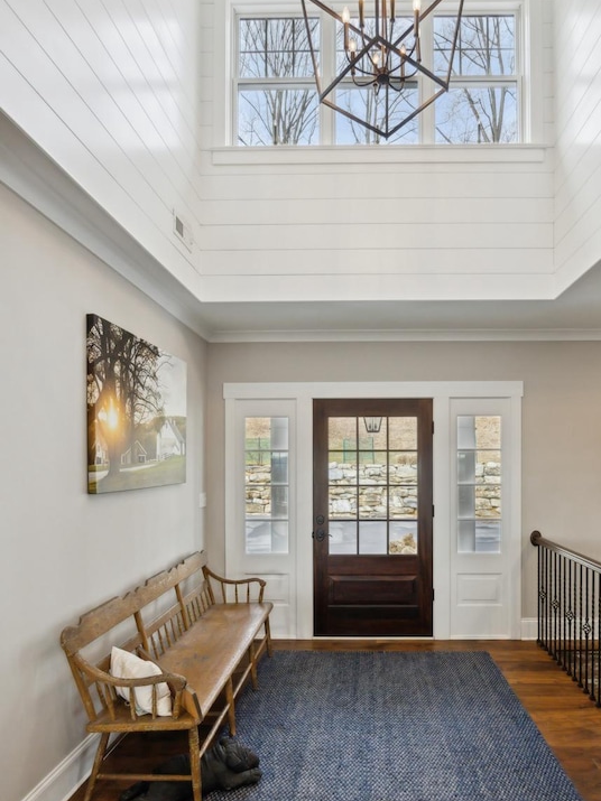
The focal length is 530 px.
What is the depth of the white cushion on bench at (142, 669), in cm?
243.6
